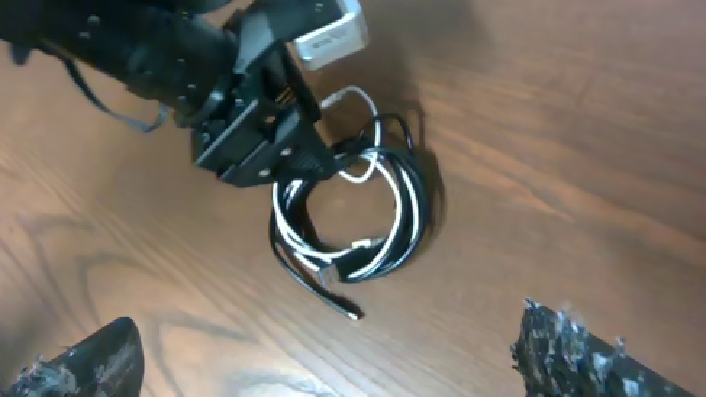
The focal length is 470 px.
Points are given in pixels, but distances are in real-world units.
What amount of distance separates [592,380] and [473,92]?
13.03 inches

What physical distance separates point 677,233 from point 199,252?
354mm

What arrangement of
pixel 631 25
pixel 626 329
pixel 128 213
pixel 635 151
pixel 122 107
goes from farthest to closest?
pixel 122 107, pixel 128 213, pixel 631 25, pixel 635 151, pixel 626 329

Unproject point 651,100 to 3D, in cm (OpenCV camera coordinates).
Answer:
(20.7, -6.8, 34.1)

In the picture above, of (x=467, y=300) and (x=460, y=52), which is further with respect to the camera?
(x=460, y=52)

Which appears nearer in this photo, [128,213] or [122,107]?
[128,213]

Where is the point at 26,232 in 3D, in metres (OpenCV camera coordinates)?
(-0.354, 0.037, 0.483)

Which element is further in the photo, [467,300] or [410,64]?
[410,64]

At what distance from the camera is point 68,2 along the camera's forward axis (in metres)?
0.210

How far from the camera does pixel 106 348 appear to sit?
0.279 ft

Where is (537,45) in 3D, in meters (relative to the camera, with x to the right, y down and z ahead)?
(0.144, -0.121, 0.380)

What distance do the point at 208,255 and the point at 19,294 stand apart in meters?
0.228

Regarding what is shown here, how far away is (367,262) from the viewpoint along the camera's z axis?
0.345 metres

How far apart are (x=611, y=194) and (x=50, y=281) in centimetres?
50.0

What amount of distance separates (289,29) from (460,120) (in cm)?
17.1

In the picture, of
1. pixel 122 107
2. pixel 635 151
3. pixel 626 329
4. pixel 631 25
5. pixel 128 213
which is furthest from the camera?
pixel 122 107

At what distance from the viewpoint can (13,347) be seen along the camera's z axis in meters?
0.437

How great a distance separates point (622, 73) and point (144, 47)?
326mm

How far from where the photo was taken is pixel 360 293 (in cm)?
35.4

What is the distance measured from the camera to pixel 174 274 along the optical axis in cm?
40.8

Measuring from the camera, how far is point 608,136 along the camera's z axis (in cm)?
34.1

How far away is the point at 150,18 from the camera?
23.7cm

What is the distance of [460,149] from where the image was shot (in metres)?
0.369
